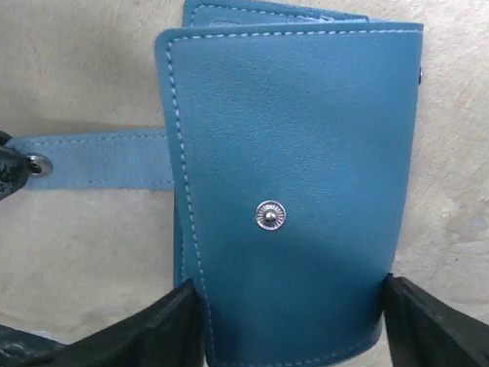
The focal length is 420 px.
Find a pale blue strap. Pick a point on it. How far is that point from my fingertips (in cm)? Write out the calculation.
Where the fingertips would meet: at (297, 303), depth ≈ 14.6 cm
Pale blue strap: at (112, 160), depth ≈ 14.5 cm
Ahead = object depth − fingertip depth = 14.5 − 14.6 = -0.1 cm
Right of the fingertips ≈ -6.4 cm
Down from the fingertips ≈ -4.9 cm
Distance = √(ahead² + right² + down²) = √((-0.1)² + (-6.4)² + (-4.9)²) = 8.1 cm
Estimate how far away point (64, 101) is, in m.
0.142
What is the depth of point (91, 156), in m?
0.143
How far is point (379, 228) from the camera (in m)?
0.129
